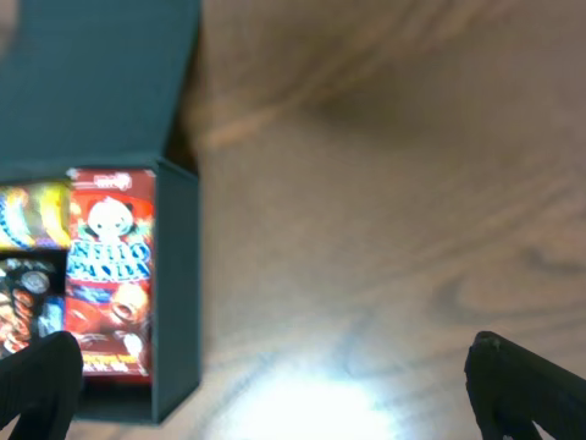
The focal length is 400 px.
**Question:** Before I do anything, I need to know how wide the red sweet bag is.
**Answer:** 0.059 meters.

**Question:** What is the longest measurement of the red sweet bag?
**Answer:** 0.144 meters.

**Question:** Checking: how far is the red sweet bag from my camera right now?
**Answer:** 0.280 meters.

